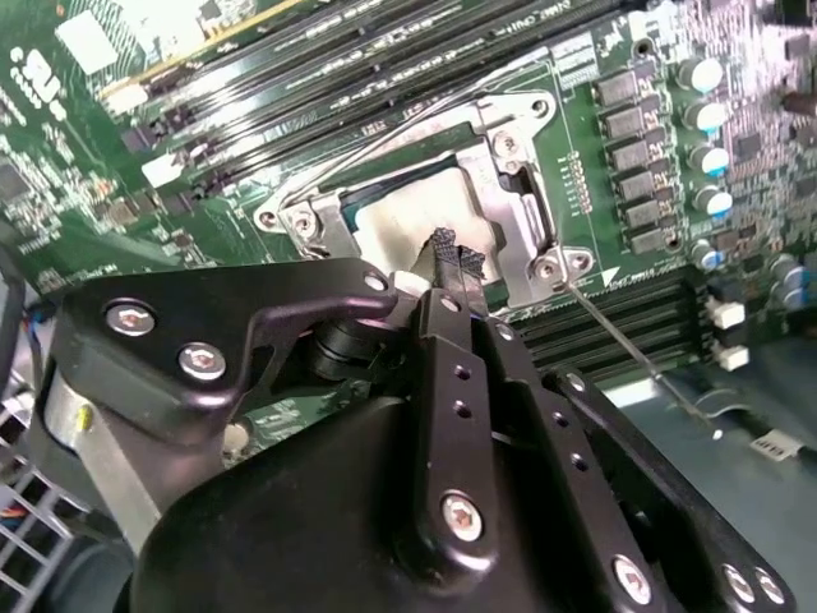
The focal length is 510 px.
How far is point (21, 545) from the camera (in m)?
0.21
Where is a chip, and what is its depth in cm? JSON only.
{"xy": [636, 185], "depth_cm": 15.7}
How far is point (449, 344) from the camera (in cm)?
9.9
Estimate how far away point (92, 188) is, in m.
0.17
